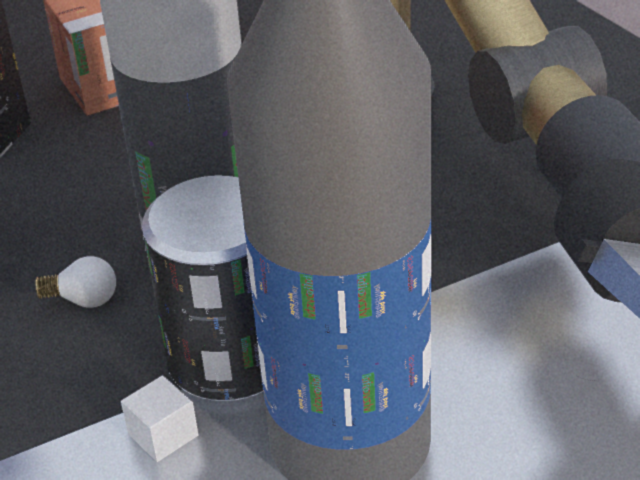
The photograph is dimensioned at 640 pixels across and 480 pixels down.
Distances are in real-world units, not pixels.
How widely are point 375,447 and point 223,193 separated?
16.1 centimetres

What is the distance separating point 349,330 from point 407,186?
0.254 ft

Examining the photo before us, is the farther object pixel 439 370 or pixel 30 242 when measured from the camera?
pixel 30 242

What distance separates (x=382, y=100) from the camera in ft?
1.693

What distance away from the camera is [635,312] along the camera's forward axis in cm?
59.0

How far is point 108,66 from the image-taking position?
94.2 centimetres

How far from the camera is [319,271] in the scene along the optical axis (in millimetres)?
562

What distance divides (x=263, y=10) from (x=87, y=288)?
30.0cm

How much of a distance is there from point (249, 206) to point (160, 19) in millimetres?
165

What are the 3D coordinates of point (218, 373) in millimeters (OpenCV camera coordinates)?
(-56, 74, 701)

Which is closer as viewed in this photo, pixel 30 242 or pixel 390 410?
pixel 390 410

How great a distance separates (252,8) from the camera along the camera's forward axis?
107.2 cm

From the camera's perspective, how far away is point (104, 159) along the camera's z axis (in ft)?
2.994

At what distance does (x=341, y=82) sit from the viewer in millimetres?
510

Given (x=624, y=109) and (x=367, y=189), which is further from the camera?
(x=624, y=109)

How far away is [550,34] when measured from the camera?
781mm

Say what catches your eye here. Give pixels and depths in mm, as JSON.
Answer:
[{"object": "can", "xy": [204, 288], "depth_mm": 661}]

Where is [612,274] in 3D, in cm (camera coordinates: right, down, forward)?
(13.9, 1.6, 60.2)
